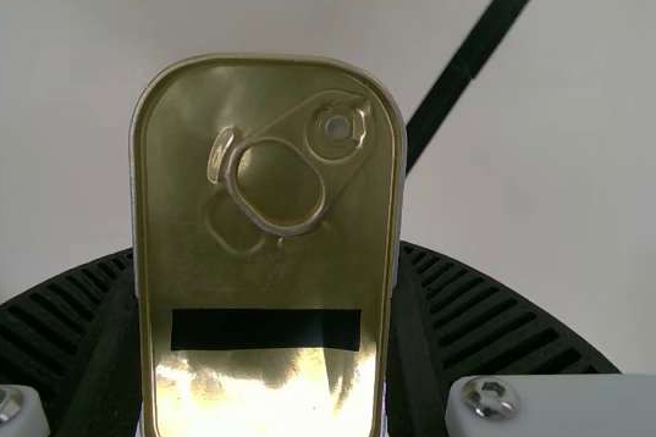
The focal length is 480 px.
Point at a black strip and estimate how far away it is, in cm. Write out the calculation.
Location: (199, 328)
Edges: (172, 329), (359, 330)
Apparent size = √((359 − 172)² + (330 − 329)²) = 187 px
True size ≈ 3.9 cm
Distance = focal length × true size ÷ apparent size = 480 × 3.9 ÷ 187 = 10.0 cm
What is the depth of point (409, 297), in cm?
9.6
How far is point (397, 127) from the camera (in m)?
0.098
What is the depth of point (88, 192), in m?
0.248
